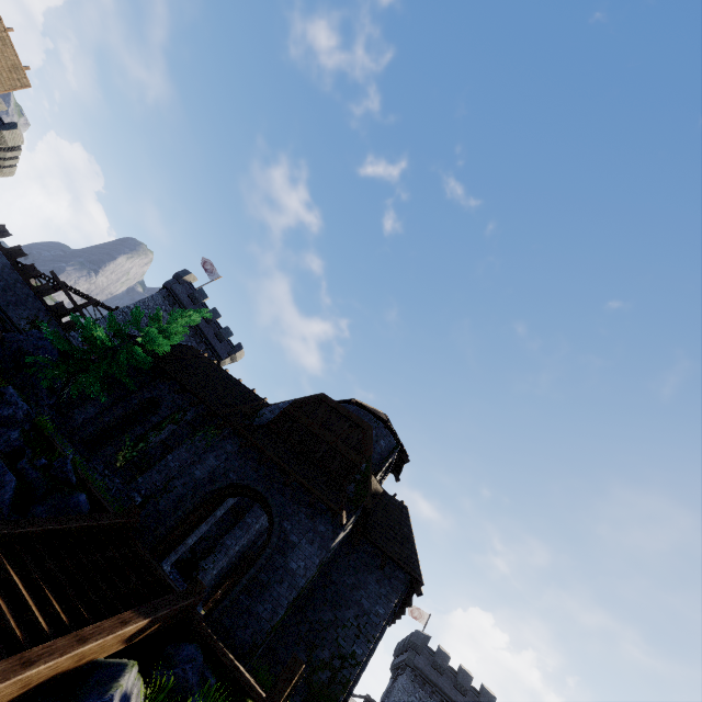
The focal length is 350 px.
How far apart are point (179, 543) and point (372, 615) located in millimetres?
7759

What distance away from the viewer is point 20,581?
6.60 meters

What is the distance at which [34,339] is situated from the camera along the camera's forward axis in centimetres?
1689

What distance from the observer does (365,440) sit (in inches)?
612

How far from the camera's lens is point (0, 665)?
5.08 meters

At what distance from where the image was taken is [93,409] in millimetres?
18578

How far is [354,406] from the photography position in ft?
69.1

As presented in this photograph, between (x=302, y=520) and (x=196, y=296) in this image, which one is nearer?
(x=302, y=520)

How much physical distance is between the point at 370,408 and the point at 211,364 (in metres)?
11.1

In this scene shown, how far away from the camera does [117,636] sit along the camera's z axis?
264 inches

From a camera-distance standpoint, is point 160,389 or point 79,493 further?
point 160,389

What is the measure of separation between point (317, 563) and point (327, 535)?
36.3 inches

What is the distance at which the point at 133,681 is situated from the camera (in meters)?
6.29

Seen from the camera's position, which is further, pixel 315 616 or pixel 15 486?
pixel 315 616

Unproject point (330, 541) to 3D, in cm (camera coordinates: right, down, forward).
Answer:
(-72, 674, 1244)

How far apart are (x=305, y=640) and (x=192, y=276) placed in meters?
36.9

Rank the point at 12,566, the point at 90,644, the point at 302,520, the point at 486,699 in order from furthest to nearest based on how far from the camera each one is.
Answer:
the point at 486,699 > the point at 302,520 > the point at 12,566 > the point at 90,644

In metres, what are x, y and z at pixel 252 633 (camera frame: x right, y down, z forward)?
(-2.92, 8.41, 10.45)

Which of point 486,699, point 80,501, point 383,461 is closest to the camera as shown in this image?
point 80,501

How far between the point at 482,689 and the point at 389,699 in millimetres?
9539

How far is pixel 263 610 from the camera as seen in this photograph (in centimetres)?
1086

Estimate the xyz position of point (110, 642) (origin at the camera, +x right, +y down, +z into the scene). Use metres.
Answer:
(-4.52, 5.47, 6.59)

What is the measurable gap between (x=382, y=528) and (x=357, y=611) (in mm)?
3338
